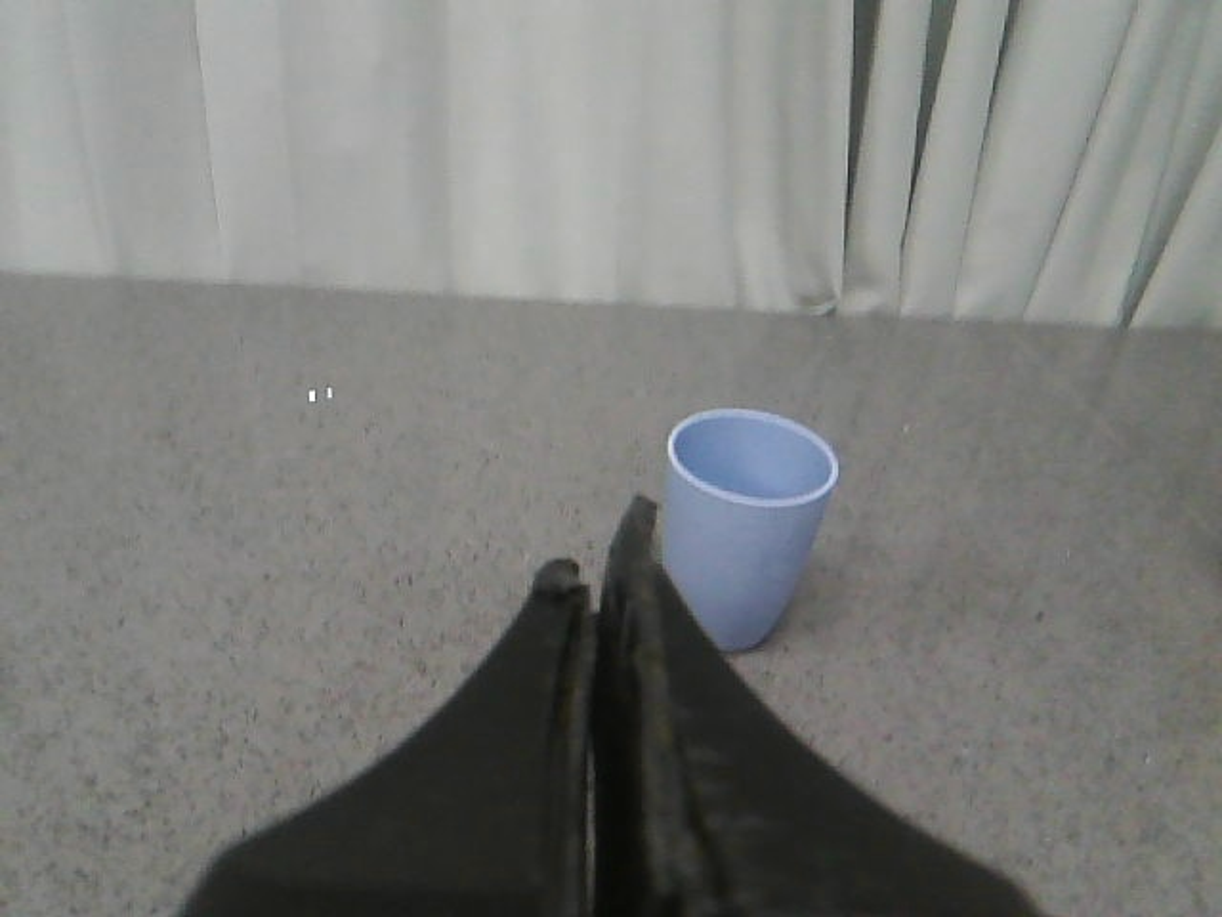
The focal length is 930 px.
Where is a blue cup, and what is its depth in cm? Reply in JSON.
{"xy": [753, 476], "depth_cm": 47.4}
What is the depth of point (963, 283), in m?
0.845
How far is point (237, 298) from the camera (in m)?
0.754
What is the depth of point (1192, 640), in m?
0.507
